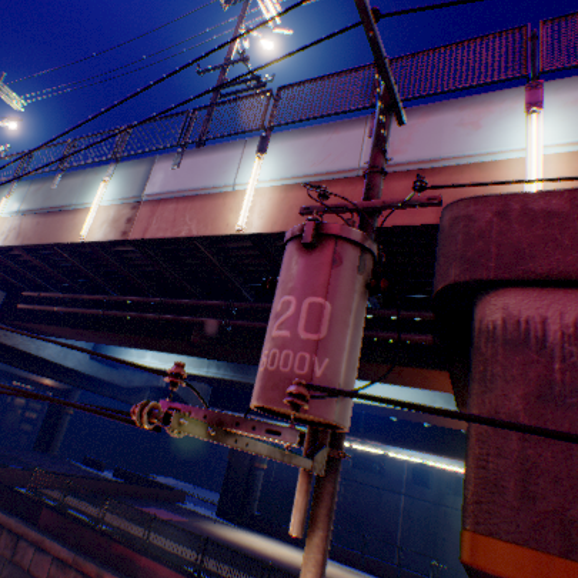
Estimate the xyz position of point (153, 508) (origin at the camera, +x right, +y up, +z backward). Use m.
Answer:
(-9.99, -15.77, -32.76)

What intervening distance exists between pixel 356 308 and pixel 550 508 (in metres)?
3.12

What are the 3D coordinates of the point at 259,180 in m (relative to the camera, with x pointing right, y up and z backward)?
(-0.70, 2.36, -9.70)

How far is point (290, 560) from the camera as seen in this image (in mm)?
29316

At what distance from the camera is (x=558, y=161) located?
7335 millimetres

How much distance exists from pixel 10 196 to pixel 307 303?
1474 cm

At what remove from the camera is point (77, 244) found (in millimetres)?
11854

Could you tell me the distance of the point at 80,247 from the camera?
42.6ft

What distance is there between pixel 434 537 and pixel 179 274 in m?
42.2

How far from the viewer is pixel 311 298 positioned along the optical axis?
3765 mm

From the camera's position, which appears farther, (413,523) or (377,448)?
(413,523)

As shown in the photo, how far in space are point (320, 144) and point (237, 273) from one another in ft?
13.6

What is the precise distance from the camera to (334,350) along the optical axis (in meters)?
3.66

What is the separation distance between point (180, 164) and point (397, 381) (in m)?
7.70

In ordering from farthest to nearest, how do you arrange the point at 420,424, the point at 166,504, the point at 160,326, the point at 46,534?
the point at 166,504, the point at 420,424, the point at 46,534, the point at 160,326

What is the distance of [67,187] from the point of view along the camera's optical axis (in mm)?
12973

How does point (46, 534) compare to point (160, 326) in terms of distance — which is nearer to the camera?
point (160, 326)

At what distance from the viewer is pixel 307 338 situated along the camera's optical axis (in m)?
3.65

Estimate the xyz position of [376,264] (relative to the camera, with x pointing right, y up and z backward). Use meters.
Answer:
(0.76, 0.24, -4.35)

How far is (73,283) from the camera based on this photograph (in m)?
15.1

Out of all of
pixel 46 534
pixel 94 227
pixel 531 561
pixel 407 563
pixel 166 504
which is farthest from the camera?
pixel 407 563

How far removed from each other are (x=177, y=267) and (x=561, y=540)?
388 inches

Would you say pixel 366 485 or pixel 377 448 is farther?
pixel 366 485
